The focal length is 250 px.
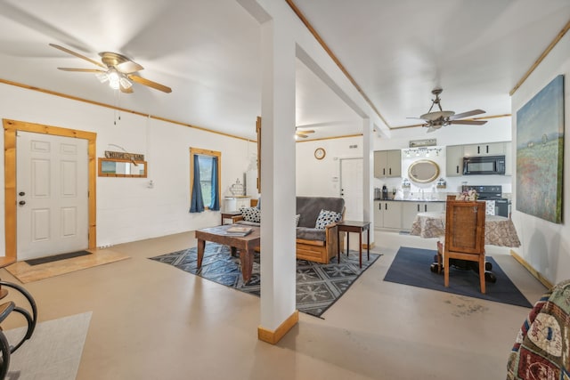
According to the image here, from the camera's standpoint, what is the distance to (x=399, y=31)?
7.85 feet

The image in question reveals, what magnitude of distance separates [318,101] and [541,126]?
9.72 feet

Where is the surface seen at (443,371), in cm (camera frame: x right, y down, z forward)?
(100, 114, 156)

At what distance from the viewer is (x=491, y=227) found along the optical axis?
9.18 ft

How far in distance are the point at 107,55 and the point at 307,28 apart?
2283mm

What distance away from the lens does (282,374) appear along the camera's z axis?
1533 millimetres

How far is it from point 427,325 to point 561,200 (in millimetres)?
1951

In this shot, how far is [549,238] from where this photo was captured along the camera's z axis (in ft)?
9.19

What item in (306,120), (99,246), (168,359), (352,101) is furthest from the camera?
(306,120)

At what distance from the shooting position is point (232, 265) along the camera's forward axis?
11.8ft

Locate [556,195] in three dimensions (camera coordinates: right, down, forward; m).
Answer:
(2.81, 0.06, 2.57)

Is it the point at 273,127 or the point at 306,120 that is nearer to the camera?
the point at 273,127

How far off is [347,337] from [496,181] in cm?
579

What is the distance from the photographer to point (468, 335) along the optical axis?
6.36 ft

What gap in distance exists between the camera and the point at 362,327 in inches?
80.3

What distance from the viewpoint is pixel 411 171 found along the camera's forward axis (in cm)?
638

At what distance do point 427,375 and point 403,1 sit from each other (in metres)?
2.70

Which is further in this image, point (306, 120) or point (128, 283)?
point (306, 120)

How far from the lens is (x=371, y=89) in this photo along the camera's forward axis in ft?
12.6

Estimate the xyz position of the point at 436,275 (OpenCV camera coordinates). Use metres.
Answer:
(1.96, 1.10, 3.20)

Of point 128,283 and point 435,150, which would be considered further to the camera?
point 435,150

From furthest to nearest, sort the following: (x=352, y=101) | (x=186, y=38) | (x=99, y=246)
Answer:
(x=99, y=246)
(x=352, y=101)
(x=186, y=38)

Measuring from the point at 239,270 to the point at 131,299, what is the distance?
49.7 inches
